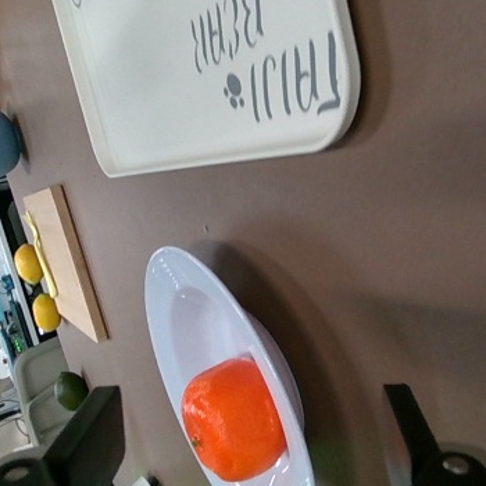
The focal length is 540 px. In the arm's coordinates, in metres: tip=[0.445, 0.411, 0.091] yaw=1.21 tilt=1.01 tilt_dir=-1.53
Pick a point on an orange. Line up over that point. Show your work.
Orange: at (231, 417)
Going straight down, the gripper lands at: (448, 298)
Offset right in the picture ≈ -0.106 m
Offset up in the picture ≈ -0.129 m
Picture right, in the arm's axes = (cos(yaw), sin(yaw)) = (cos(1.21), sin(1.21)) = (0.353, 0.936)
Picture up, in the arm's axes = (-sin(yaw), cos(yaw)) = (-0.936, 0.353)
Move = offset right × picture right + offset up × picture up = -0.106 × (0.353, 0.936) + (-0.129) × (-0.936, 0.353) = (0.083, -0.145) m
Goal = tip + move = (0.445, 0.411) + (0.083, -0.145) = (0.528, 0.266) m
Distance to move = √(0.083² + (-0.145)²) = 0.167 m
Already lined up (within 0.02 m)? 0.167 ≥ 0.02, so no
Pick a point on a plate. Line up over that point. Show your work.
Plate: at (199, 328)
Going straight down, the gripper lands at: (448, 298)
Offset right in the picture ≈ -0.203 m
Offset up in the picture ≈ -0.137 m
Picture right, in the arm's axes = (cos(yaw), sin(yaw)) = (cos(1.21), sin(1.21)) = (0.353, 0.936)
Picture up, in the arm's axes = (-sin(yaw), cos(yaw)) = (-0.936, 0.353)
Move = offset right × picture right + offset up × picture up = -0.203 × (0.353, 0.936) + (-0.137) × (-0.936, 0.353) = (0.057, -0.238) m
Goal = tip + move = (0.445, 0.411) + (0.057, -0.238) = (0.502, 0.173) m
Distance to move = √(0.057² + (-0.238)²) = 0.245 m
Already lined up (within 0.02 m)? 0.245 ≥ 0.02, so no
